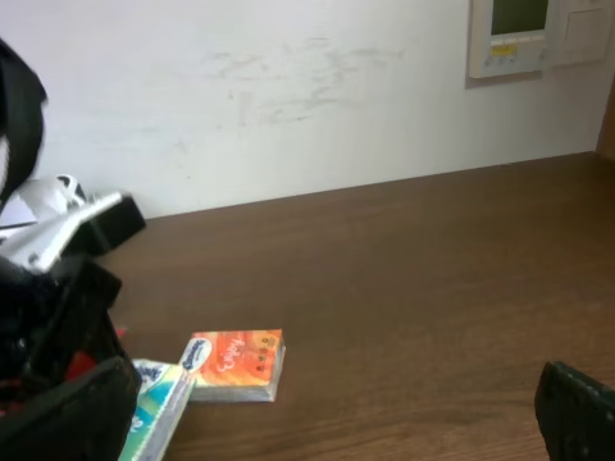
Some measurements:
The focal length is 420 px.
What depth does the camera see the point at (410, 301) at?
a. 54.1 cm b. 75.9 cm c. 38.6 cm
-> c
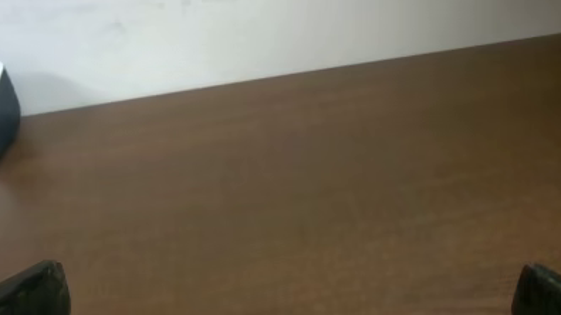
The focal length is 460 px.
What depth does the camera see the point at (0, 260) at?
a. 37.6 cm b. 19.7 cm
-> a
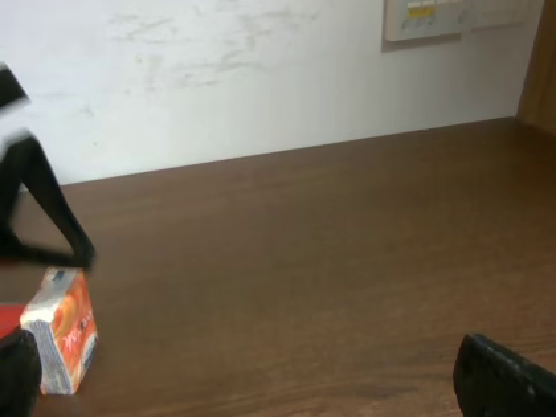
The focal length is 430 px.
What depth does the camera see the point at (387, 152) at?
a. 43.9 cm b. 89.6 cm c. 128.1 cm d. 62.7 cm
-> d
